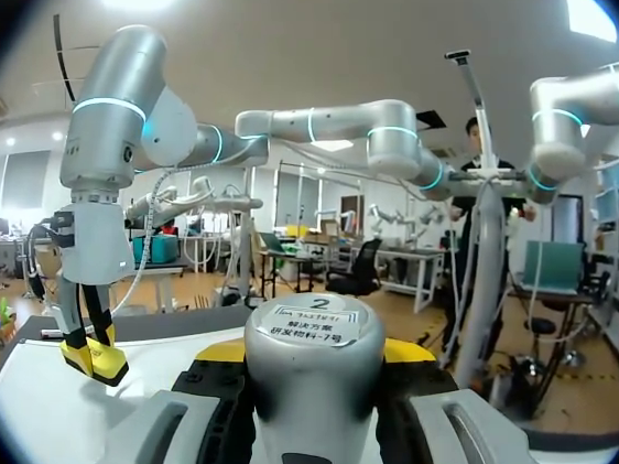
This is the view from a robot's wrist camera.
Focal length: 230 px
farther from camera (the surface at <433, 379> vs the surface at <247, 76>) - The surface at <247, 76>
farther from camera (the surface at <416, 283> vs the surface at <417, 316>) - The surface at <416, 283>
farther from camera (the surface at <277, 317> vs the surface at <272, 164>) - The surface at <272, 164>
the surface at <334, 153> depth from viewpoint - 4.57 meters
